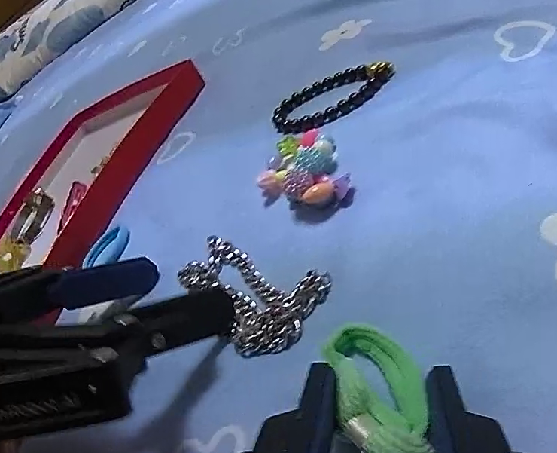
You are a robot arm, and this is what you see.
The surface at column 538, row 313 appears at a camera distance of eleven centimetres.
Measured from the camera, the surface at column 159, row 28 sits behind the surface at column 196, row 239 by forty-three centimetres.
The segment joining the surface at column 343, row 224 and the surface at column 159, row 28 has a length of sixty-two centimetres.
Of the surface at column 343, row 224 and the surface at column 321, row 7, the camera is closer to the surface at column 343, row 224.
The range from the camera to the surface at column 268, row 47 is thirty-eight centimetres.
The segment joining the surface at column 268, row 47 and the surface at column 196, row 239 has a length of twenty-one centimetres.
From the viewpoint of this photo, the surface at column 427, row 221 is sixteen centimetres away.
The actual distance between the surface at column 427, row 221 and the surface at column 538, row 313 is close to six centimetres.
